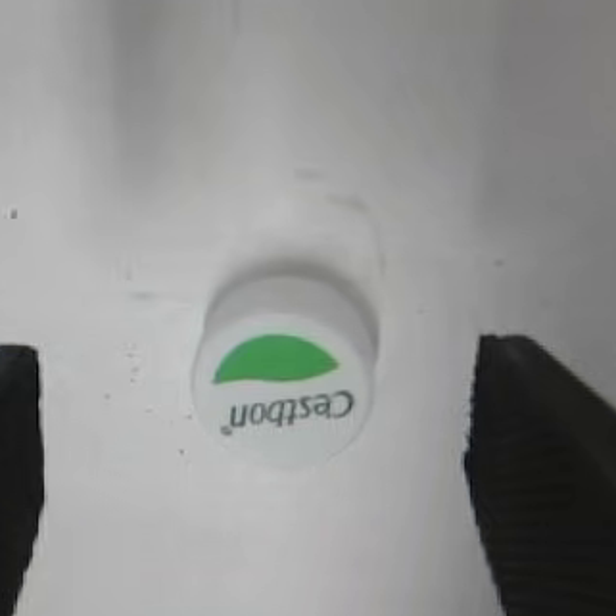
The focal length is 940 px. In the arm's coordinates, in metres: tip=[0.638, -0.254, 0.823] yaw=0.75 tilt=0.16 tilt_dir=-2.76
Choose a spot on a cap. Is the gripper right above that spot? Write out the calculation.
Cap: pixel (283, 382)
Spot straight below the gripper: (287, 292)
Gap right in the image ≈ 0.000 m
Gap up in the image ≈ -0.015 m
Image right, in the arm's axes = (cos(yaw), sin(yaw)) = (cos(0.75), sin(0.75)) = (0.732, 0.682)
Image up, in the arm's axes = (-sin(yaw), cos(yaw)) = (-0.682, 0.732)
Move = gap right * image right + gap up * image up = 0.000 * (0.732, 0.682) + (-0.015) * (-0.682, 0.732) = (0.010, -0.011) m
Goal = tip + move = (0.638, -0.254) + (0.010, -0.011) = (0.648, -0.265) m
Length of the move = sqrt(0.010^2 + (-0.011)^2) = 0.015 m
Lined up (within 0.02 m)? 0.015 < 0.02, so yes
